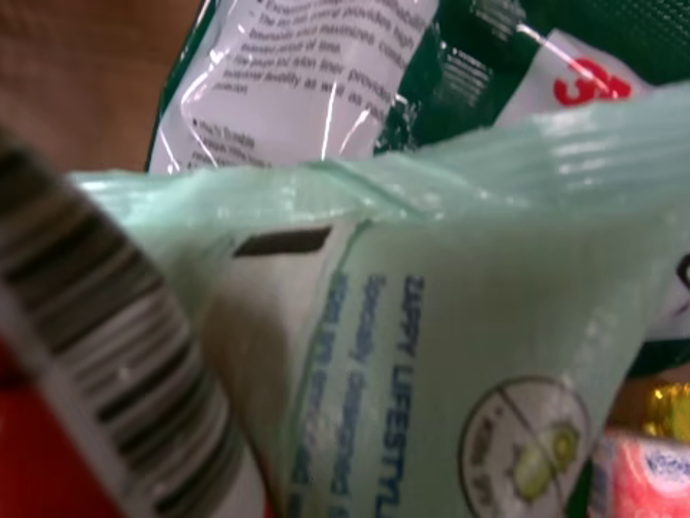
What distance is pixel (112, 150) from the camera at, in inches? 12.6
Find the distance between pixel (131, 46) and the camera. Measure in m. 0.330
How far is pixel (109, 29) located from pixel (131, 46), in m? 0.020
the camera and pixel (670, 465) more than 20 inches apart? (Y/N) N
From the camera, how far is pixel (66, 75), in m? 0.320
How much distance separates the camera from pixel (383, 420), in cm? 6.5
